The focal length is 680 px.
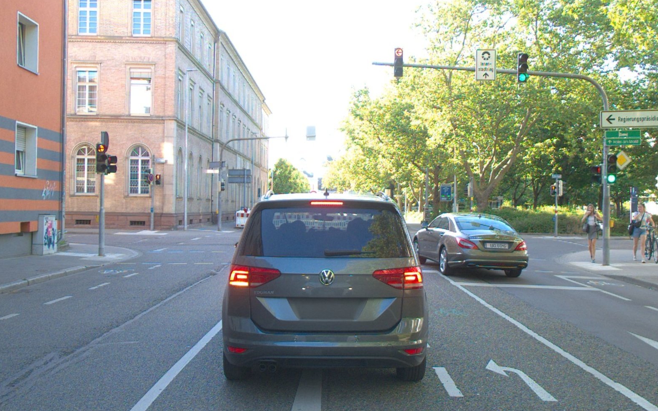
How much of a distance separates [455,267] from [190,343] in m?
9.14

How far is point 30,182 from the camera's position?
734 inches

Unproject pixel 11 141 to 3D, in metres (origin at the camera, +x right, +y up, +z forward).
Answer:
(-8.17, 1.58, 17.55)

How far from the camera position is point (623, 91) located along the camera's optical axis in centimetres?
4695

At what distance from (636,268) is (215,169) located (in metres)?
36.0

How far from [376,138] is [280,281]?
2431 inches

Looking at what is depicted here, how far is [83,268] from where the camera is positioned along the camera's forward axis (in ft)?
53.1

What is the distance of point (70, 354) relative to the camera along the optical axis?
23.5 feet

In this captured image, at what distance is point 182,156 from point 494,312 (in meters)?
32.4

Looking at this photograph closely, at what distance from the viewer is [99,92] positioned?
124 ft

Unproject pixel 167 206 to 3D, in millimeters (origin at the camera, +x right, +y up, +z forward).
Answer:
(-8963, -35, 37785)

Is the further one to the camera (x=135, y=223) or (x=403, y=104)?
(x=403, y=104)

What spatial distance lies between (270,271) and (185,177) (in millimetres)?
36449

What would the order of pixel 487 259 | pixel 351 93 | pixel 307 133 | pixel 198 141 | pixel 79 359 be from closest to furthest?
pixel 79 359, pixel 487 259, pixel 307 133, pixel 198 141, pixel 351 93

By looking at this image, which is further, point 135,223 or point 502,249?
point 135,223

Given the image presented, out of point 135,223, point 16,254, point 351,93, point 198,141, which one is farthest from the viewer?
point 351,93

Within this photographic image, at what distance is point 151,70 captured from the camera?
37875 millimetres

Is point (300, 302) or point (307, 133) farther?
point (307, 133)

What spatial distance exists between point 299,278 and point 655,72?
145 feet

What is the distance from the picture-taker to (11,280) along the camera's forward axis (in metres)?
13.2

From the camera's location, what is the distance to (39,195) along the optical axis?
1917 centimetres

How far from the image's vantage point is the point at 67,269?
15694 millimetres

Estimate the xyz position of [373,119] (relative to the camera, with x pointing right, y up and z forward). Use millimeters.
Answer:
(4177, 7727, 64254)
